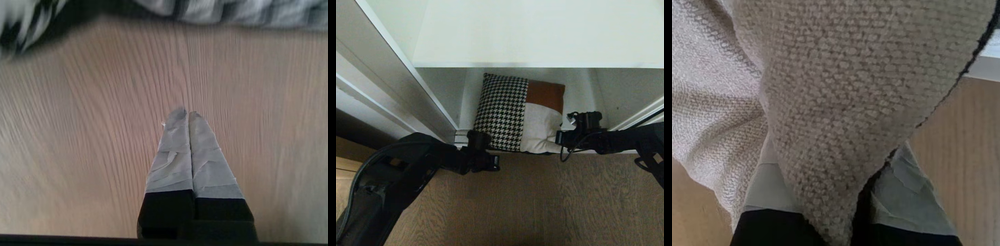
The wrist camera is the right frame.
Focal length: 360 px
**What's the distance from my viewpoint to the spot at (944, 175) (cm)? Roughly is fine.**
About 33 cm.

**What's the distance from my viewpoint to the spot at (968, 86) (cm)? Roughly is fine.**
About 29 cm.

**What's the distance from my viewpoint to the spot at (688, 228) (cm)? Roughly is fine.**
About 68 cm.

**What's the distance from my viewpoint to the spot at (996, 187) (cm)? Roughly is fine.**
About 31 cm.

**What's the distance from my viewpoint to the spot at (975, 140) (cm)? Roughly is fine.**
About 30 cm.

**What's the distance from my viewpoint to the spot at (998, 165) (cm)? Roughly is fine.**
About 30 cm.

